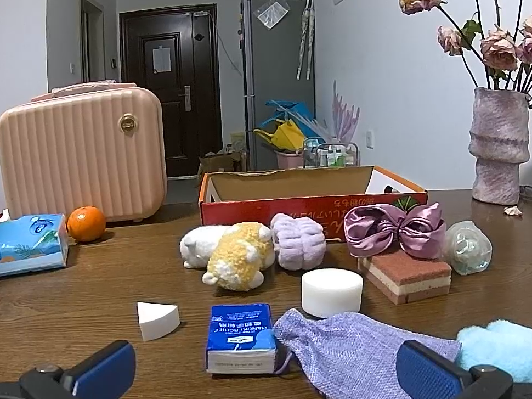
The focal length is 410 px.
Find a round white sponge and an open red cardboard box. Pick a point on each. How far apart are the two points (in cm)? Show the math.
Round white sponge: at (331, 291), depth ≈ 38.3 cm
Open red cardboard box: at (307, 198), depth ≈ 56.2 cm
Difference in the image plane ≈ 10.7 cm
Depth difference = 56.2 - 38.3 = 17.9 cm
Distance = √(difference in the image plane² + depth difference²) = √(10.7² + 17.9²) = 20.9 cm
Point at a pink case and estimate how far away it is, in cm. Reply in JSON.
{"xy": [81, 152], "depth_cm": 65.2}
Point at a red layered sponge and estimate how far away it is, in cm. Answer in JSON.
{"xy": [407, 275], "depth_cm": 41.3}
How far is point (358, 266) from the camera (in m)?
0.498
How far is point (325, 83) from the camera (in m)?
2.878
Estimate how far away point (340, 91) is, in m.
2.555
